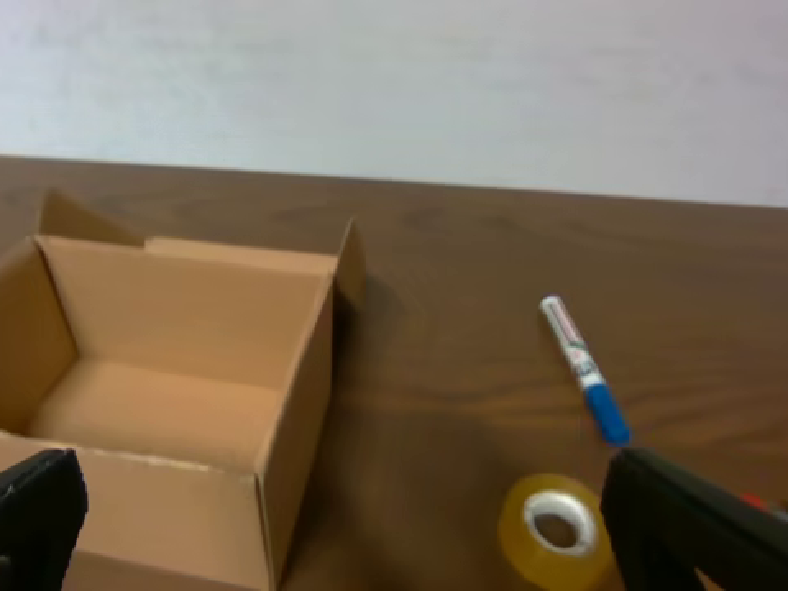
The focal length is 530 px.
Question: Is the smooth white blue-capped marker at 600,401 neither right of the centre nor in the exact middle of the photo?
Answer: no

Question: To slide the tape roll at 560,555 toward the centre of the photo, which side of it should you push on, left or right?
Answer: right

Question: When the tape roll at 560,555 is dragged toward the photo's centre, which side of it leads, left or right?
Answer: left

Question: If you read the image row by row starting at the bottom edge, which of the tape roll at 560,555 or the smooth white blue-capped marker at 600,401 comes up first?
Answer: the tape roll

